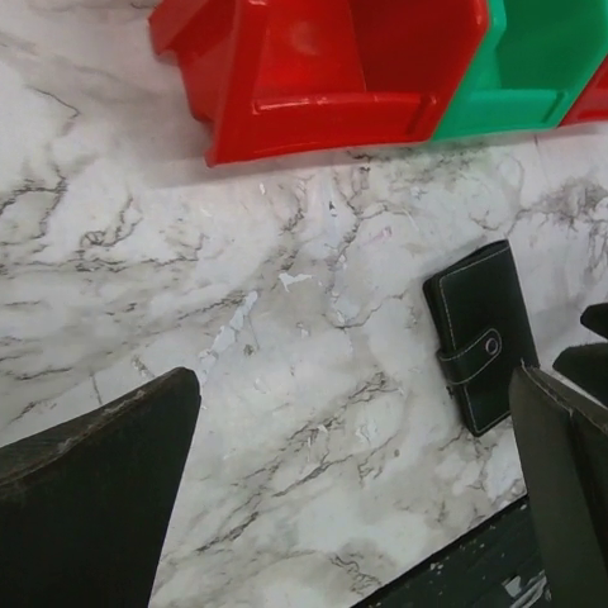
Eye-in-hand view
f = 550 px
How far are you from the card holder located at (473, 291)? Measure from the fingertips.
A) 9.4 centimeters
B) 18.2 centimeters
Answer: B
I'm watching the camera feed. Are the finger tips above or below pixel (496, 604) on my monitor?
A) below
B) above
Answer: B
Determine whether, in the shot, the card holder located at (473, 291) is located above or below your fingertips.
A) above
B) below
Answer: A
